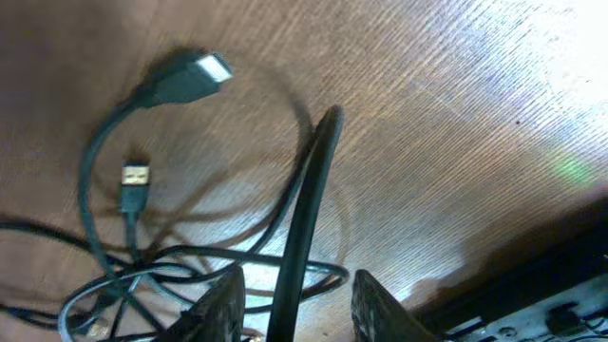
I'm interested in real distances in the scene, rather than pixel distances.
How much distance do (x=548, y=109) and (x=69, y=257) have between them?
0.33 metres

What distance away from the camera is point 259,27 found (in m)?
0.13

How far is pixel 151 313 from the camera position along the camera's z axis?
25.9 cm

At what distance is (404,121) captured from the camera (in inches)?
5.97

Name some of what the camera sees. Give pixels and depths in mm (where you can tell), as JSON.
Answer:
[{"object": "black cable strand", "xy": [309, 200]}, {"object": "smaller plug", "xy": [136, 176], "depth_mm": 179}, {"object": "silver-tipped plug", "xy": [211, 66], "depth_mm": 137}]

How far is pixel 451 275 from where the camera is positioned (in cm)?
21.4

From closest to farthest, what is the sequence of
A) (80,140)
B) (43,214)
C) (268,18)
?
(268,18) < (80,140) < (43,214)

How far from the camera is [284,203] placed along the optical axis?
18.8 cm

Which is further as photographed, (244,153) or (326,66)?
(244,153)

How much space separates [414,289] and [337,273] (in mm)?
60

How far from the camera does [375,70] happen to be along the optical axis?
13.9cm

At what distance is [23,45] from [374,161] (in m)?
0.18

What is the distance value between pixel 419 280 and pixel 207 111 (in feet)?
0.60

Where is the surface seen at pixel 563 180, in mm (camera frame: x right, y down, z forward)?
(141, 6, 164)

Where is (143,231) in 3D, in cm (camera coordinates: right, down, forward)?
(-10.9, 4.2, 21.3)

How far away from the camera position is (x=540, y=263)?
19.4 centimetres

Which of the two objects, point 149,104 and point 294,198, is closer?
point 149,104

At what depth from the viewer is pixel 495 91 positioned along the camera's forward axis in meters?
0.14
